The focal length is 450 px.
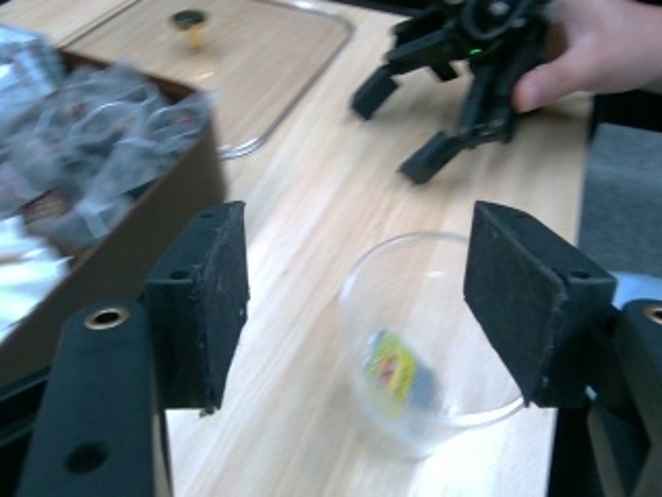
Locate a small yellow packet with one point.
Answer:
(392, 371)

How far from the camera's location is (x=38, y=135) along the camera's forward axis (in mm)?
261

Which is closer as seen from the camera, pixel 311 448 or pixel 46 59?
pixel 311 448

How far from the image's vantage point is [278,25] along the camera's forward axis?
45.8 centimetres

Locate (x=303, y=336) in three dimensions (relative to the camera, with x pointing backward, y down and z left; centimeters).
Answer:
(-24.5, 4.8, 1.5)

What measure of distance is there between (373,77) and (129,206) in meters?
0.210

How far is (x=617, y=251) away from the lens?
3.678 ft

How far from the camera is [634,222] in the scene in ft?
3.864

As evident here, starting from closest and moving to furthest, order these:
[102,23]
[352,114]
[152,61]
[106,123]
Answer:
[106,123], [352,114], [152,61], [102,23]

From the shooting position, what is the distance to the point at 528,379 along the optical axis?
0.086 m

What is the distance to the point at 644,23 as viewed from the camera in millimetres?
277

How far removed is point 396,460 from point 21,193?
8.82 inches

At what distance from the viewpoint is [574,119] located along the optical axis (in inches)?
14.62

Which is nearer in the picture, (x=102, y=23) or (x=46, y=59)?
(x=46, y=59)

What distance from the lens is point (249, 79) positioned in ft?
1.300

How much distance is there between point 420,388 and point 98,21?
481mm

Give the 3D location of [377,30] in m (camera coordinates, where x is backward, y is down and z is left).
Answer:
(-0.456, -0.222, -0.047)

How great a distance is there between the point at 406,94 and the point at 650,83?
174 millimetres
